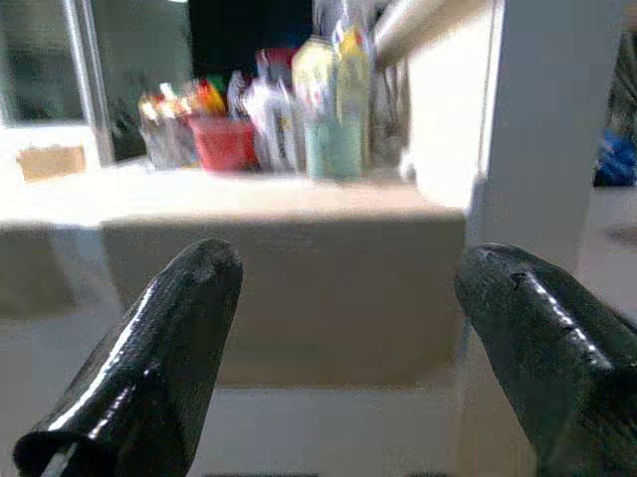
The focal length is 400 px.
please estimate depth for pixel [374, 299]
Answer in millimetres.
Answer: 384 mm
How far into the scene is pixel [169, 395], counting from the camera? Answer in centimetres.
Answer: 6.0 cm
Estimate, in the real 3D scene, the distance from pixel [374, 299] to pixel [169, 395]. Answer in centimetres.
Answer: 33.5 cm
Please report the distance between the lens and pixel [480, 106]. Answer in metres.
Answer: 0.352 m
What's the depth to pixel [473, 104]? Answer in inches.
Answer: 14.4 in
